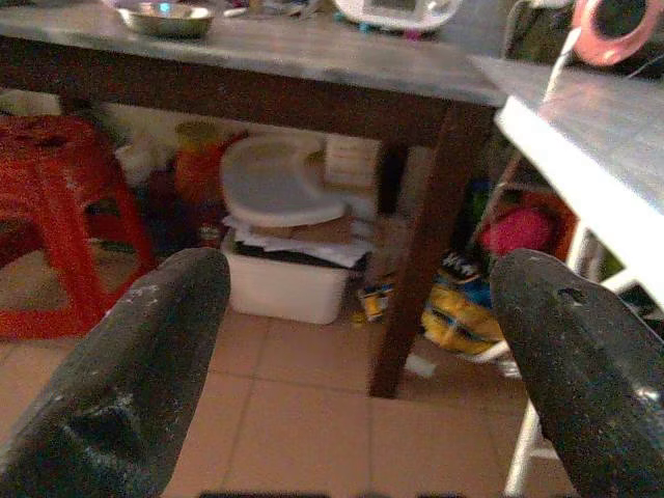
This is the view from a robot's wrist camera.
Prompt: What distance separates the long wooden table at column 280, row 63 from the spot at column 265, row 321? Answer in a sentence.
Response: The estimated distance from the spot at column 265, row 321 to the long wooden table at column 280, row 63 is 73.4 centimetres.

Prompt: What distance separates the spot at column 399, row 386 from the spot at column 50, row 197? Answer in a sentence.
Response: The estimated distance from the spot at column 50, row 197 to the spot at column 399, row 386 is 83.3 centimetres.

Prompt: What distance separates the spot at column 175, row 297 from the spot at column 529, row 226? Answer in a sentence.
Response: The estimated distance from the spot at column 529, row 226 to the spot at column 175, row 297 is 103.7 centimetres.

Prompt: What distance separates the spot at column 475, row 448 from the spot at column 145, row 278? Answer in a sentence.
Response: The estimated distance from the spot at column 145, row 278 to the spot at column 475, row 448 is 97.8 centimetres.

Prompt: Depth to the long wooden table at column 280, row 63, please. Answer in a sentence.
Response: From the viewpoint of this photo, the long wooden table at column 280, row 63 is 52.2 centimetres away.

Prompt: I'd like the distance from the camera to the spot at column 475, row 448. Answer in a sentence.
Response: Looking through the camera, the spot at column 475, row 448 is about 89.7 centimetres away.

